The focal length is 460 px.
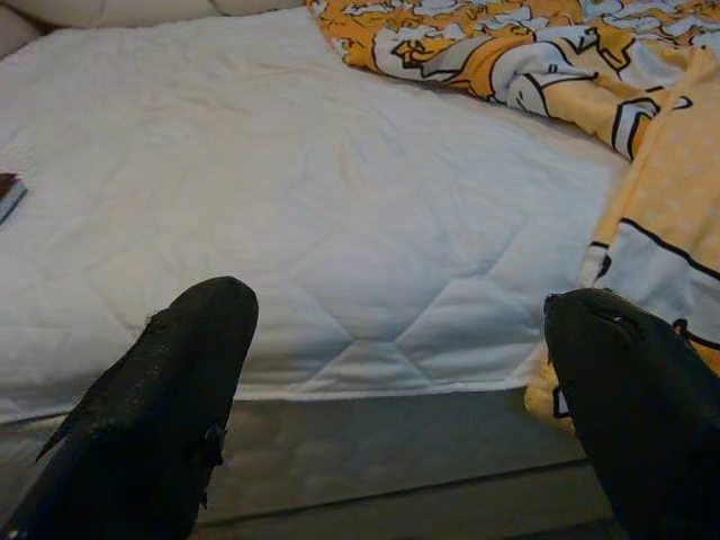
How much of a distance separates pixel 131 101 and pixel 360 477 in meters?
0.68

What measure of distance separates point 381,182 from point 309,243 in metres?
0.13

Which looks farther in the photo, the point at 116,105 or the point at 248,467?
the point at 116,105

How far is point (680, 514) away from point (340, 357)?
0.36m

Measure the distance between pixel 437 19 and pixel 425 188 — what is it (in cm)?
69.9

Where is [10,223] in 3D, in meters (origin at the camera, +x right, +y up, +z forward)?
(-0.376, 0.050, 0.483)

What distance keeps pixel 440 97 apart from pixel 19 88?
29.80 inches

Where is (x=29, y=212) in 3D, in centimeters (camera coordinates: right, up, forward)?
(-36.8, 6.5, 50.0)

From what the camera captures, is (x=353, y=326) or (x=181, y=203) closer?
(x=353, y=326)

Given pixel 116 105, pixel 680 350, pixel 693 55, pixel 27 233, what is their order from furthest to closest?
pixel 116 105
pixel 693 55
pixel 27 233
pixel 680 350

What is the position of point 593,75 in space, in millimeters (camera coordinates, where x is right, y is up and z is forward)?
(286, 245, 573)

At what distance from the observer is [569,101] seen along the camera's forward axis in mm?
554

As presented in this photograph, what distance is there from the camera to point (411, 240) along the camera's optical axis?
1.477 feet

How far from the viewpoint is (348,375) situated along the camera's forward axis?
1.379 feet

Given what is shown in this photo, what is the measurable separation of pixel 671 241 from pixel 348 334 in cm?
31.0

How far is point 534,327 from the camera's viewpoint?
1.406 ft

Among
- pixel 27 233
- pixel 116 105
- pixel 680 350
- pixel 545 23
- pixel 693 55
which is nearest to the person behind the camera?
pixel 680 350

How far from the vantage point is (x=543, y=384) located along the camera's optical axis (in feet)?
1.36

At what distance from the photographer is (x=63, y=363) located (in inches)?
15.28

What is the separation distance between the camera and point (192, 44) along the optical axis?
1003mm

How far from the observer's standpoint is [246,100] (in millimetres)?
730

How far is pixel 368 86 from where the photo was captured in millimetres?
749

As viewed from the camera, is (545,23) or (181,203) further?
(545,23)
